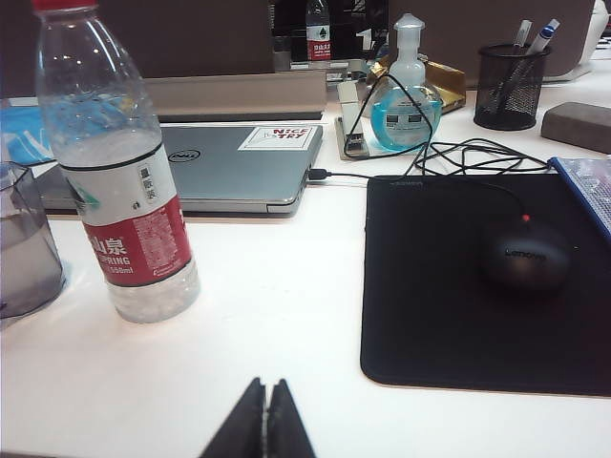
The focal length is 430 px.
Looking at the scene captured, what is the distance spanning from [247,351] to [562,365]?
0.643ft

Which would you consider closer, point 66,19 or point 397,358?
point 66,19

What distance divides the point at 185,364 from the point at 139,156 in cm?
13.8

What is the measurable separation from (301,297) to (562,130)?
421 millimetres

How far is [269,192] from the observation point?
1.459ft

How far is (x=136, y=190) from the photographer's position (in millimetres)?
271

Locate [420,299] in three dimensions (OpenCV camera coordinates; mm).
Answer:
(81, 53, 320)

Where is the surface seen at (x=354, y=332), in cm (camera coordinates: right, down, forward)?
(3.0, 7.3, 30.0)

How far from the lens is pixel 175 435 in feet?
0.800

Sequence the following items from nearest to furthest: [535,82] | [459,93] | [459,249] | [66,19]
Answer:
[66,19] < [459,249] < [535,82] < [459,93]

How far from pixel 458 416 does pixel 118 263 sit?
0.233 metres

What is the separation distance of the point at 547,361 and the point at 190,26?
751 mm

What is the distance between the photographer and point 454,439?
230 millimetres

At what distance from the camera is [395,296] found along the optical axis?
32.4 cm

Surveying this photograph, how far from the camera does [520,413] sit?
9.44 inches

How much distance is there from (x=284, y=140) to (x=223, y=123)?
7.71 inches

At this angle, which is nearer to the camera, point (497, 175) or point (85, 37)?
point (85, 37)

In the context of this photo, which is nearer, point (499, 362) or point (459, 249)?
point (499, 362)

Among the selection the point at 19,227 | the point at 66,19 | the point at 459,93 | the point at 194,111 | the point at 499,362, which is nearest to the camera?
the point at 66,19

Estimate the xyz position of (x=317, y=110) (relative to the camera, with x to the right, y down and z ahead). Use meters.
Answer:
(0.011, -0.202, 0.748)

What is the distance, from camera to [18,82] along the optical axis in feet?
2.864

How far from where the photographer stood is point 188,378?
0.278 m

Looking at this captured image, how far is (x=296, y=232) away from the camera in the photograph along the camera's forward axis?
416mm
